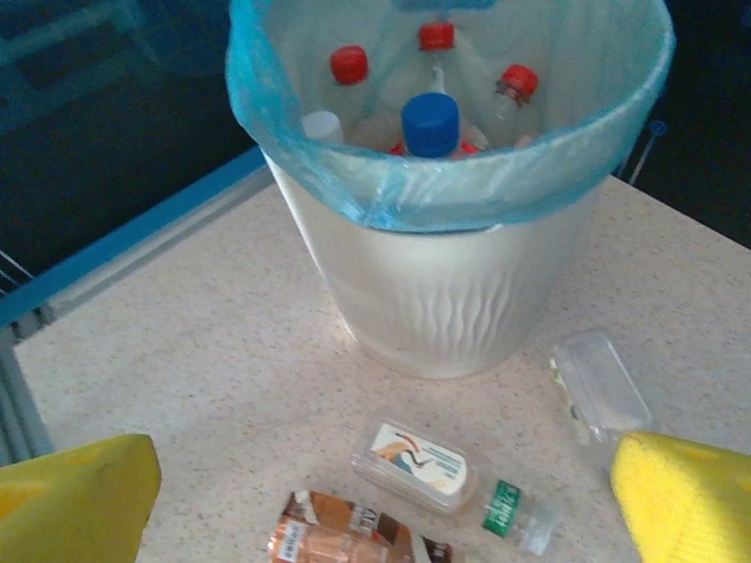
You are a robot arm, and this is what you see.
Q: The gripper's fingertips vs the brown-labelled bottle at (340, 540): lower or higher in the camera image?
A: higher
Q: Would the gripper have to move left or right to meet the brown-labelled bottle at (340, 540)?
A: left
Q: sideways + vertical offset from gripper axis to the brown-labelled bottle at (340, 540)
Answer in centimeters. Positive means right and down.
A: [-2.9, +24.7]
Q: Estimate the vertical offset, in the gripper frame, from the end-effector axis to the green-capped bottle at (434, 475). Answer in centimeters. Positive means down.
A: +22.0
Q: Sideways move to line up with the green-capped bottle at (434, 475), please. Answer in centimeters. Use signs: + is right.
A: +4.3
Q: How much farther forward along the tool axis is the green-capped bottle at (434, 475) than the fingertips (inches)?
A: 7.4
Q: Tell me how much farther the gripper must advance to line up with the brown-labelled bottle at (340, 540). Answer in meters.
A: 0.152
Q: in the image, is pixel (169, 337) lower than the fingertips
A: no
